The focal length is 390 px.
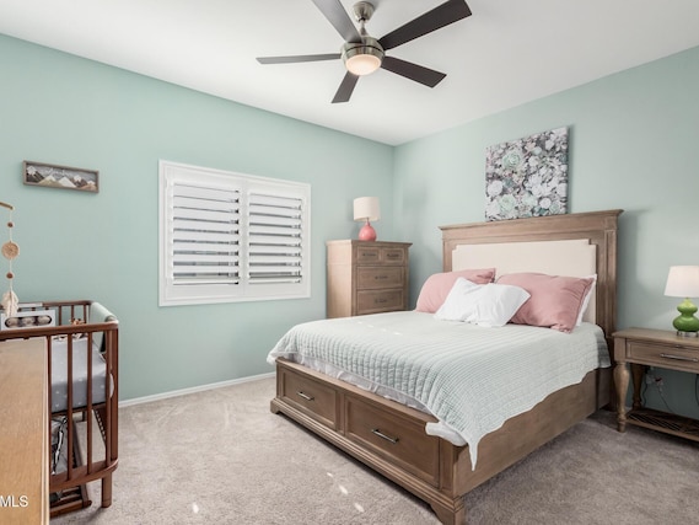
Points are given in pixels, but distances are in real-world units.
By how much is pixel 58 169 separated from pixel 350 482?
292cm

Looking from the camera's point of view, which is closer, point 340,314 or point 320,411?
point 320,411

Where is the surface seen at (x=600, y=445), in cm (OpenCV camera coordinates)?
(161, 118, 261)

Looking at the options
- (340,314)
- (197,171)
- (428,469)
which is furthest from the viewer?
(340,314)

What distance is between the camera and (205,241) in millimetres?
3554

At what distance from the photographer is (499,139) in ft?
13.2

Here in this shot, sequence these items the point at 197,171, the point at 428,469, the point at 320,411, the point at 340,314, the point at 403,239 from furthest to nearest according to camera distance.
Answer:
the point at 403,239, the point at 340,314, the point at 197,171, the point at 320,411, the point at 428,469

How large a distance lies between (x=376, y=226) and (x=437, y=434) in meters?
3.42

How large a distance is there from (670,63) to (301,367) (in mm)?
3527

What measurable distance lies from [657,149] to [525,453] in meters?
2.50

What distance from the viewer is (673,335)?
9.18ft

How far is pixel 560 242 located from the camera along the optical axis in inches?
137

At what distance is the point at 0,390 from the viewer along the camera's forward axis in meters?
0.78

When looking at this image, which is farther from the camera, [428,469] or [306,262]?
[306,262]

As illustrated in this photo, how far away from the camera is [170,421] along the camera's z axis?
284 centimetres

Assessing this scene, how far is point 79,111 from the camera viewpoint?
2.90m

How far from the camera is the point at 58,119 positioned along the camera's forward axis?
9.23 feet

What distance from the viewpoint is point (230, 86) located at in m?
3.40

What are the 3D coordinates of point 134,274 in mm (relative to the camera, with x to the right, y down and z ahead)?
(-1769, 101, 3168)

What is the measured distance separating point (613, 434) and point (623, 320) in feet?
3.06

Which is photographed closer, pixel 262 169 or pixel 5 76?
pixel 5 76

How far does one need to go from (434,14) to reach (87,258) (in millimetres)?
2881

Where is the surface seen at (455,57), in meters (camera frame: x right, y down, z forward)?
(0.78, -1.51, 2.94)
